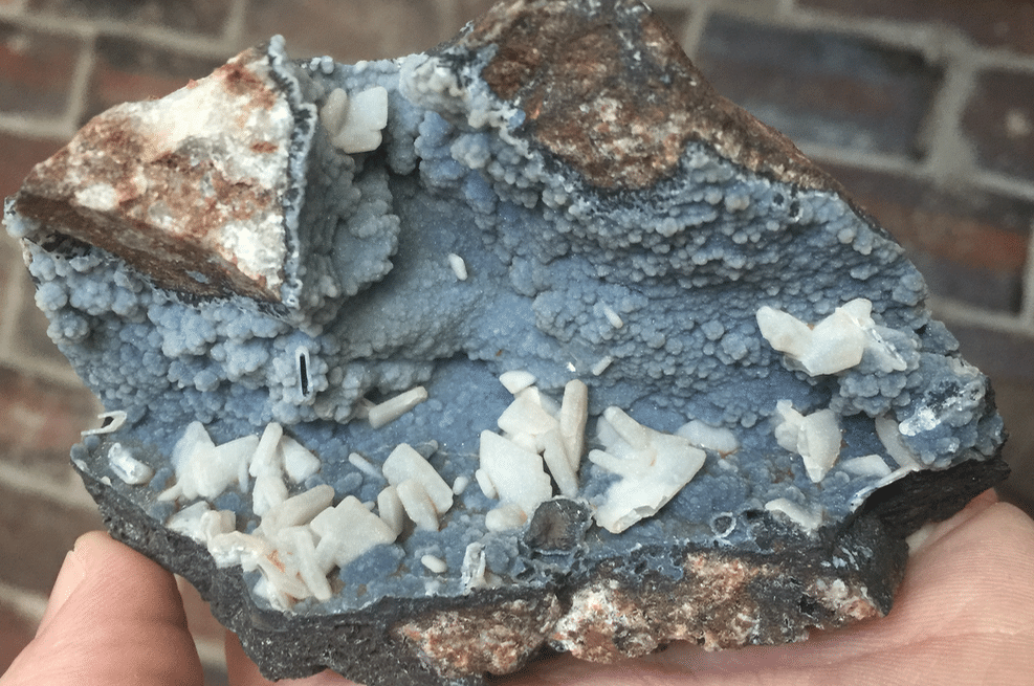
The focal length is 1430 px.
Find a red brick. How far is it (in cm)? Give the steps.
Position in the image: (821, 84)
Opposite edges: (698, 50), (926, 111)
Span in pixels = √((926 − 698)² + (111 − 50)²) = 236 px
True span ≈ 19.0 cm
Distance = focal length × true span ÷ span in pixels = 1430 × 19.0 ÷ 236 = 115.1 cm
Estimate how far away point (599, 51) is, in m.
0.706
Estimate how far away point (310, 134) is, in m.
0.720
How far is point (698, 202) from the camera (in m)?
0.715
